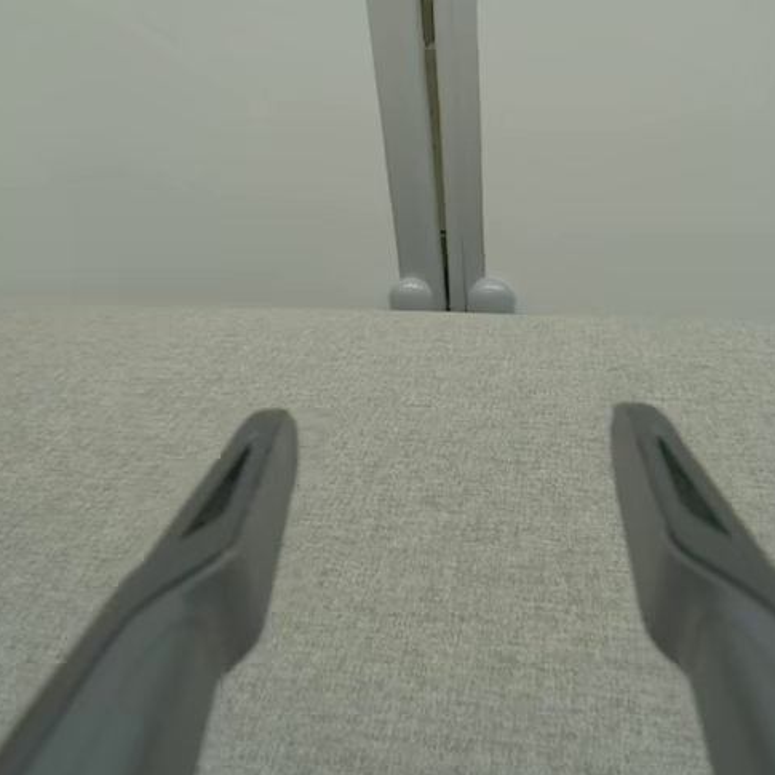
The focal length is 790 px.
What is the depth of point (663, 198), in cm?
59.3
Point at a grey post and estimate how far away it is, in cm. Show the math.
Pixel: (425, 114)
Endpoints: (373, 58), (478, 48)
Size in pixels = √((478 - 373)² + (58 - 48)²) = 105 px
Actual size ≈ 7.8 cm
Depth = focal length · actual size / size in pixels = 790 · 7.8 / 105 = 58.7 cm
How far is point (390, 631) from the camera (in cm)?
20.3
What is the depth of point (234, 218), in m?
0.679
